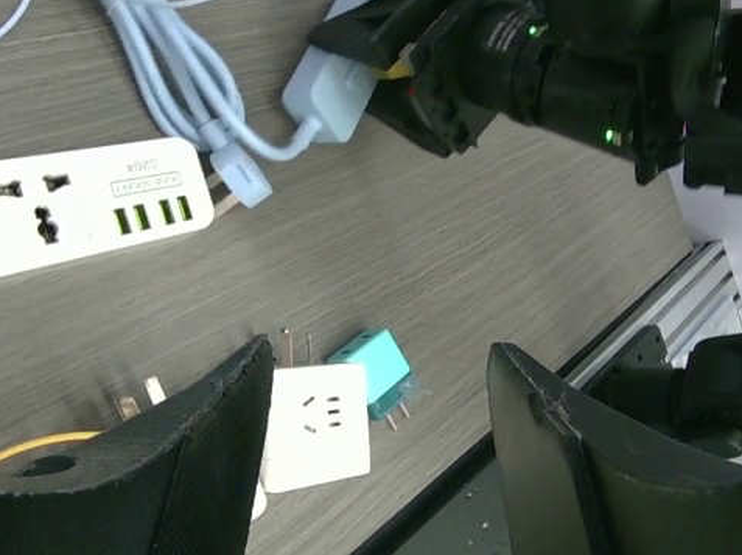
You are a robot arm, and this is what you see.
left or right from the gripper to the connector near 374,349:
left
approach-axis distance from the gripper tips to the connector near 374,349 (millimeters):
123
